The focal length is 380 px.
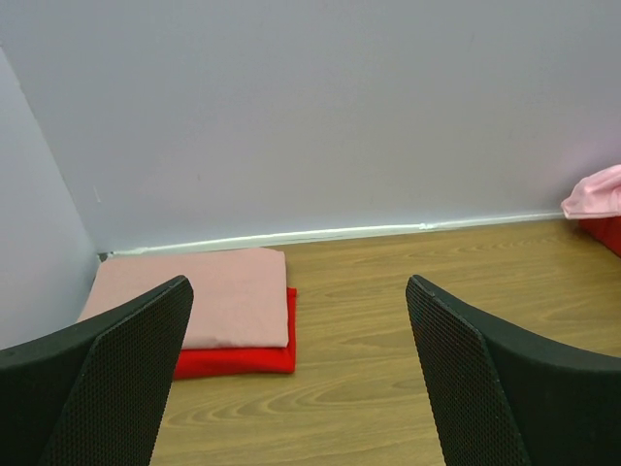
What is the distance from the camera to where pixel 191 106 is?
22.36 inches

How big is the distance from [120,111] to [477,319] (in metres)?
0.603

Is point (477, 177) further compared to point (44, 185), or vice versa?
point (477, 177)

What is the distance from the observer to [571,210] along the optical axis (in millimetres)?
685

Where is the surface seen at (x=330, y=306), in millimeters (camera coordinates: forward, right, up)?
(570, 26, -103)

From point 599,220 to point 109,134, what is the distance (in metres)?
0.841

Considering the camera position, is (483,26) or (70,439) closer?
(70,439)

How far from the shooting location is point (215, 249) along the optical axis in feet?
2.281

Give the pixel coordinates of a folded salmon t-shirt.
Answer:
(218, 301)

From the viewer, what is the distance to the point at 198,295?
1.753 ft

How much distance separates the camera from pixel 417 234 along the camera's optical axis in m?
0.714

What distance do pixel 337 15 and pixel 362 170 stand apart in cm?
24.4

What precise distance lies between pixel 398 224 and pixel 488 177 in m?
0.187

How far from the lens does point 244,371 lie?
472 mm

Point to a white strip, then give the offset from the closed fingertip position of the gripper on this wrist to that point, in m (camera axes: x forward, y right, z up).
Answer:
(320, 236), offset (0.564, 0.021, 0.021)

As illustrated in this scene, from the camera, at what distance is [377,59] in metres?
0.561

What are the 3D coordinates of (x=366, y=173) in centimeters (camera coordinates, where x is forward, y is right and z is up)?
(67.0, 9.4, 11.3)

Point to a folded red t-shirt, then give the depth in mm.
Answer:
(243, 361), 465 mm

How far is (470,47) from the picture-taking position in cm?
56.5
